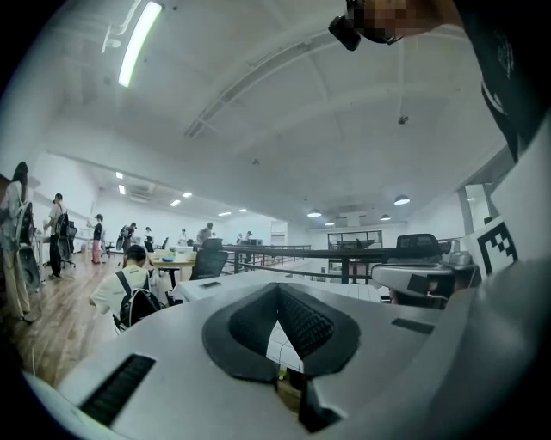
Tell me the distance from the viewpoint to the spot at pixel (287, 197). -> 5.65 meters
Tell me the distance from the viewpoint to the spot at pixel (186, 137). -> 2.41 meters
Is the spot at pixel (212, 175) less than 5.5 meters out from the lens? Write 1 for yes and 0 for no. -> 1
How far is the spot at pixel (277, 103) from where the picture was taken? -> 2.04 meters
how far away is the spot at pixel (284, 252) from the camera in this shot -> 1.37 meters
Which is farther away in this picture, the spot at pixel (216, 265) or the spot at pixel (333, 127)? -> the spot at pixel (333, 127)
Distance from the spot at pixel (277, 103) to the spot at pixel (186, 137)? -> 2.21 meters
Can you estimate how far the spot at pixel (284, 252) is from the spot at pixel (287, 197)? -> 4.50 meters
